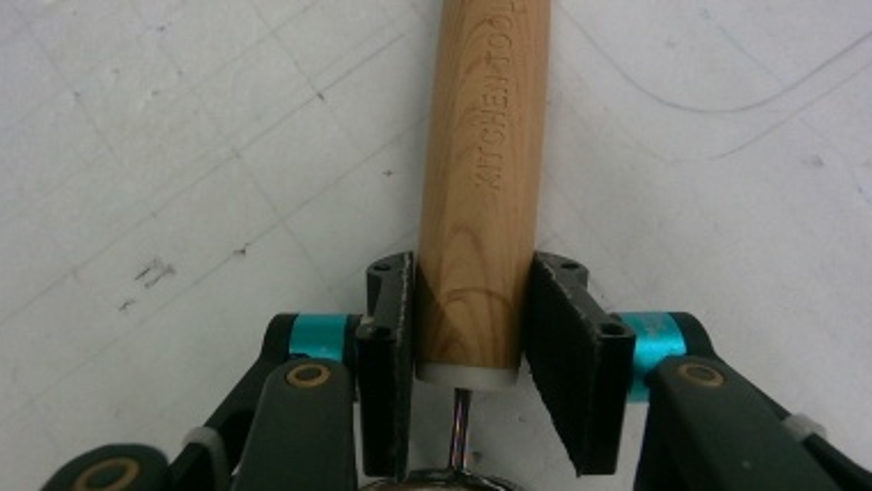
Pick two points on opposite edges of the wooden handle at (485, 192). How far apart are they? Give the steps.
Real span ≈ 2.0 cm
Opposite edges: (426, 187), (536, 197)
Apparent span = √((536 − 426)² + (197 − 187)²) = 110 px
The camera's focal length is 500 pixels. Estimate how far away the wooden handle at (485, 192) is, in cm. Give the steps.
Distance = focal length × real span / apparent span = 500 × 2.0 / 110 = 9.1 cm
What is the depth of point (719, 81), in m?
0.108
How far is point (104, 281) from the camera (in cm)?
11.4
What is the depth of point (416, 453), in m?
0.097
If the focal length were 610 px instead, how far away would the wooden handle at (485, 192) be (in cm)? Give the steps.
Distance = focal length × real span / apparent span = 610 × 2.0 / 110 = 11.1 cm
